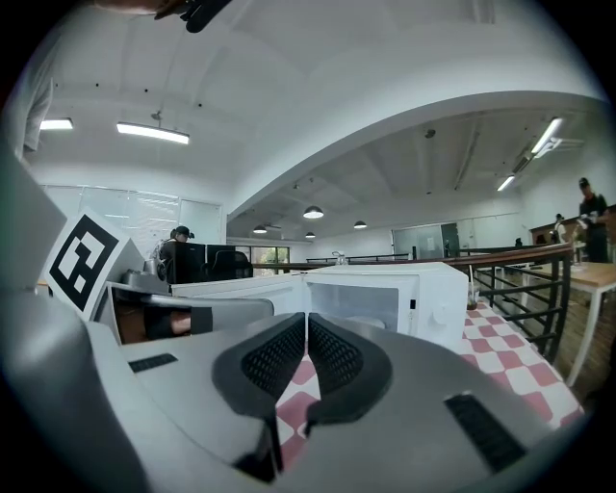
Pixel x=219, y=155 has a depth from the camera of 2.63 meters.
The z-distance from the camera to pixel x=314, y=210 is 3.49 meters.
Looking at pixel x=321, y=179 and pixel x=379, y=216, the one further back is pixel x=379, y=216.
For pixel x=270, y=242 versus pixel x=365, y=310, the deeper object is pixel x=270, y=242.
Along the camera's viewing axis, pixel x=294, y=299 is 0.43 meters out.
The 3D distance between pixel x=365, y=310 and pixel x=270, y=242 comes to 5.50 meters.
